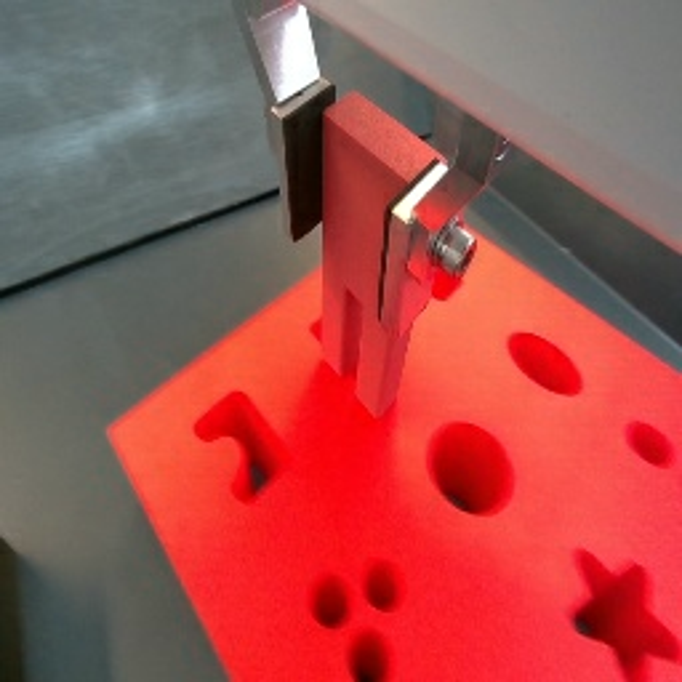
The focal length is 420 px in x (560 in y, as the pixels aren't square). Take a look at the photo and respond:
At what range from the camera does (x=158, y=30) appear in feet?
1.16

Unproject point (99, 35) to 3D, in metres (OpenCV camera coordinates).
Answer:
(-0.190, -0.187, 0.335)

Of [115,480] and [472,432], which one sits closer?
[472,432]

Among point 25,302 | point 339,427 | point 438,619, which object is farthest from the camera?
point 25,302

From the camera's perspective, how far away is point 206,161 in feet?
1.18

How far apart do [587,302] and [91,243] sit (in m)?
0.39

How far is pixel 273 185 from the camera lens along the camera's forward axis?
0.38m

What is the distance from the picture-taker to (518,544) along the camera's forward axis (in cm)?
16.5

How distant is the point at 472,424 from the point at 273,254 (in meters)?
0.20

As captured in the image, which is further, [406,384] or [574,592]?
[406,384]

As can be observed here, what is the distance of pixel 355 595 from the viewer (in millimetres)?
154

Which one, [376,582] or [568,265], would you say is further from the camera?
[568,265]

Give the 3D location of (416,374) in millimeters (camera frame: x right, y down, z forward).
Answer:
(42, 13, 210)

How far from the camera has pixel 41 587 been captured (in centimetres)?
20.1

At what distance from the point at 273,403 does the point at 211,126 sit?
24.5cm

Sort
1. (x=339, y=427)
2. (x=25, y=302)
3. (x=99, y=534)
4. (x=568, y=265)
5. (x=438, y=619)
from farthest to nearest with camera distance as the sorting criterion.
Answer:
(x=568, y=265) → (x=25, y=302) → (x=99, y=534) → (x=339, y=427) → (x=438, y=619)

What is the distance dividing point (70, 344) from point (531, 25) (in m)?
0.31

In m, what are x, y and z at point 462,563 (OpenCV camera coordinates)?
(0.050, 0.065, 0.160)

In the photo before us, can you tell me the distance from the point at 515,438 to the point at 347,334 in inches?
3.37

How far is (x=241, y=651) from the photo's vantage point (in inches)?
5.64

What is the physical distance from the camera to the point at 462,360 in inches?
8.50

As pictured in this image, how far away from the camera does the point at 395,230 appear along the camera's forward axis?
0.368 feet

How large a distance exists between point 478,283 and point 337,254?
0.12 metres
